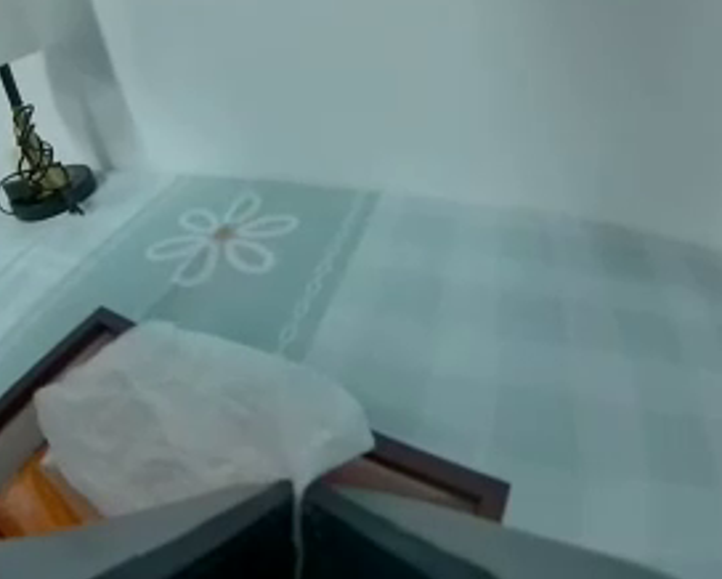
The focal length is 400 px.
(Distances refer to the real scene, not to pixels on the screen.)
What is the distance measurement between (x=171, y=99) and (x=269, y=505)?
51.2 centimetres

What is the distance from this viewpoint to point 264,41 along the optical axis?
38.0 centimetres

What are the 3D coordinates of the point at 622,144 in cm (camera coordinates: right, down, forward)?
(26.5, -14.1, 36.1)

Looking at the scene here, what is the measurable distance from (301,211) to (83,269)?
24.4 cm

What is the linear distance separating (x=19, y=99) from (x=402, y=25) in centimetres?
47.8

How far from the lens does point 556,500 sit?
0.21 m

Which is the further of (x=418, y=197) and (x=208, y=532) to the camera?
(x=418, y=197)

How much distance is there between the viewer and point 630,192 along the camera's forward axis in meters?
0.39

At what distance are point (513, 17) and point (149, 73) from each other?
422 millimetres

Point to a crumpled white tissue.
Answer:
(181, 413)

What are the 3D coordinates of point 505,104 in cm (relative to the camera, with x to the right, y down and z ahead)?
(14.6, -17.9, 37.0)

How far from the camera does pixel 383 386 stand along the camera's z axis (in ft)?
0.89

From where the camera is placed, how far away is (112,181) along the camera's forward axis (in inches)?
19.94

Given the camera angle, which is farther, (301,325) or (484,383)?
(301,325)

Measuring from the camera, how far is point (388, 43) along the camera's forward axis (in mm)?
358

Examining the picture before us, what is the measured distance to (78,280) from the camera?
344 millimetres

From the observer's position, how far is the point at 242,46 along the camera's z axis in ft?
1.27

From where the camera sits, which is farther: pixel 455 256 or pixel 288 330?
pixel 455 256
